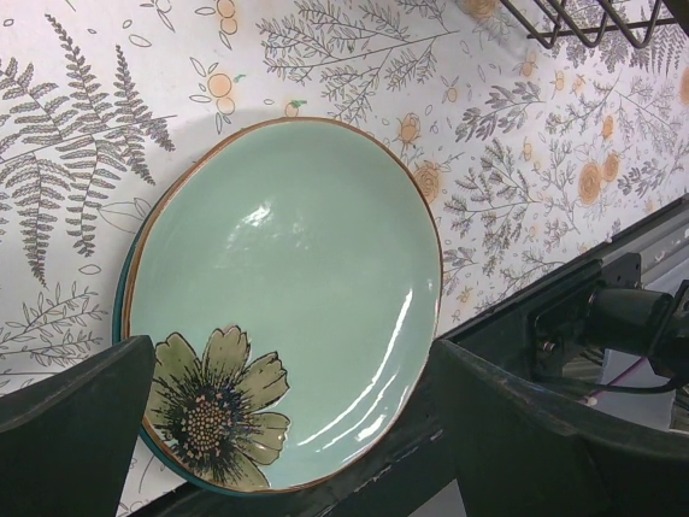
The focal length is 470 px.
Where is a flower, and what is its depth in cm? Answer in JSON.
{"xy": [208, 400], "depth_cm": 24.1}
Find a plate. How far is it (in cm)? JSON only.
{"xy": [283, 276], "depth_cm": 25.9}
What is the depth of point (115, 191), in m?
0.217
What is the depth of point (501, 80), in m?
0.347
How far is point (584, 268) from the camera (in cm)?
45.5
